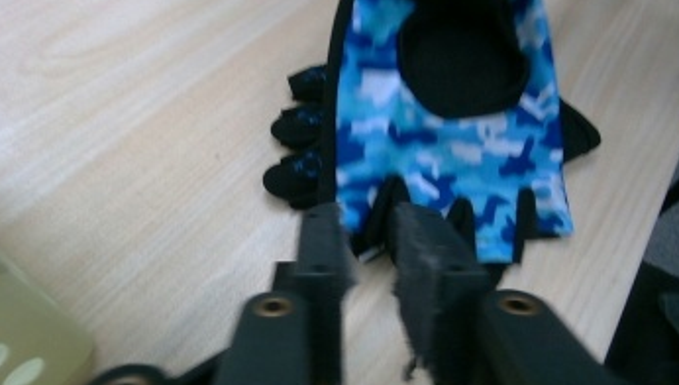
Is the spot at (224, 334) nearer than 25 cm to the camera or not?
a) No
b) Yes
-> b
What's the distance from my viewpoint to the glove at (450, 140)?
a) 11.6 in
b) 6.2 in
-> b
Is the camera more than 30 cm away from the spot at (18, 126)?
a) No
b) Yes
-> a
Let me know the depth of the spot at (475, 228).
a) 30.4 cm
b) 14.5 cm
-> b
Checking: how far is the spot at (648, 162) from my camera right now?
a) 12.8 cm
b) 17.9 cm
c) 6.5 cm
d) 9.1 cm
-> b
